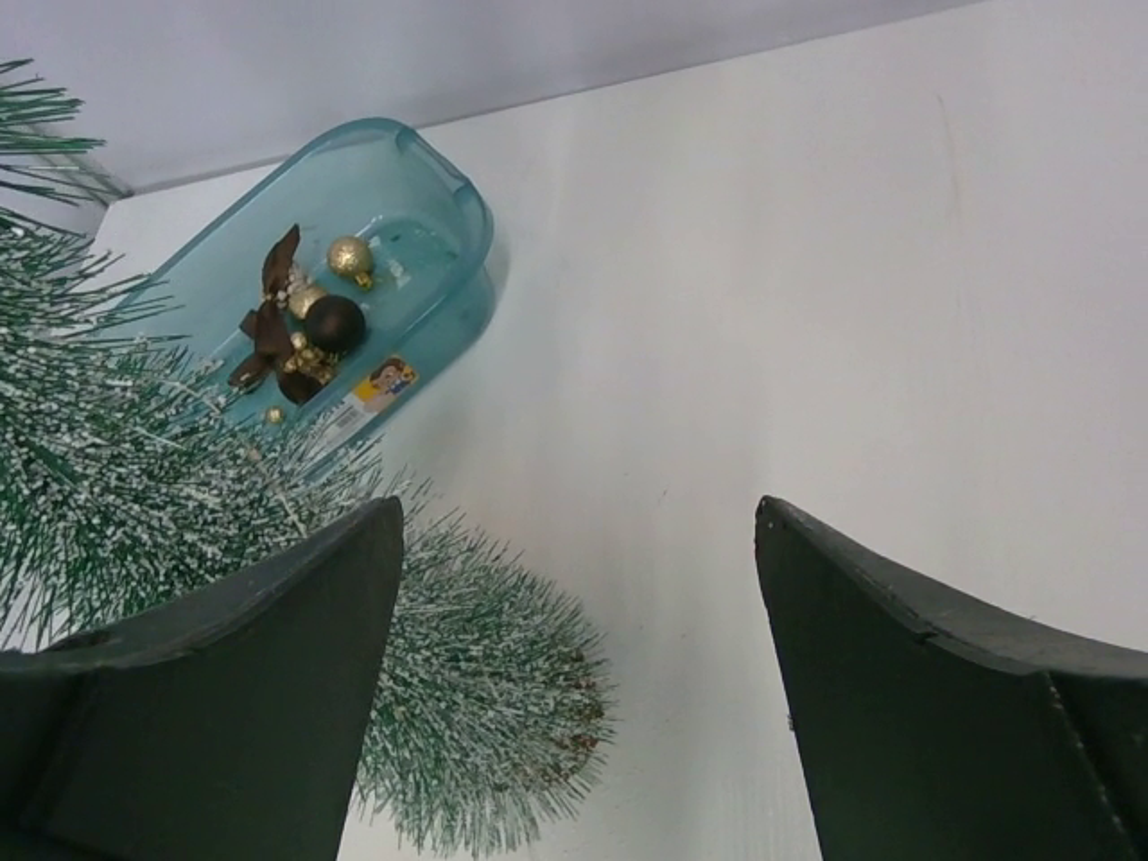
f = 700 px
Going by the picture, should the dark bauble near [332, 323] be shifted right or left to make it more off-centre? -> left
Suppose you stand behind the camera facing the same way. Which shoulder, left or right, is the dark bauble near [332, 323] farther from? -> right
